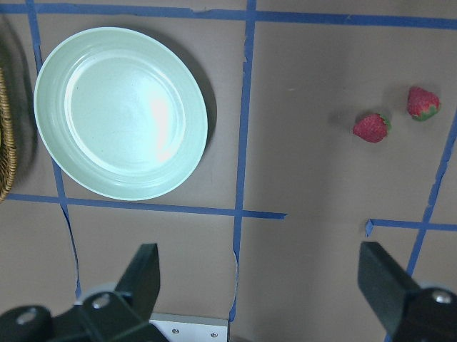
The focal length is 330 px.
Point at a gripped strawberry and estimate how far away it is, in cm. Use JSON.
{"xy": [372, 128], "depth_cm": 35.2}
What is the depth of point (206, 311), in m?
0.505
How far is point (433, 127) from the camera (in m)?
0.376
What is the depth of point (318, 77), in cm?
36.3
